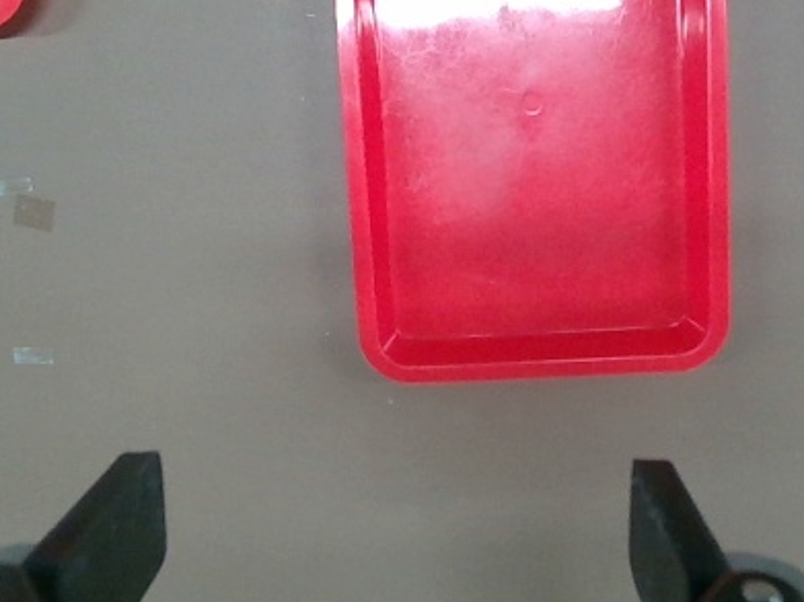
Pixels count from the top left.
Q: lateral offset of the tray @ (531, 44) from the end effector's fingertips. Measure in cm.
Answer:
About 6.7 cm to the right, I think.
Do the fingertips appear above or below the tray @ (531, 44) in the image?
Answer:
The fingertips appear below the tray @ (531, 44) in the image.
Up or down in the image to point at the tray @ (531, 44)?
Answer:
Looks like up.
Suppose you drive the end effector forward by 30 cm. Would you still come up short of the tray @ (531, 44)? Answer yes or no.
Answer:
yes
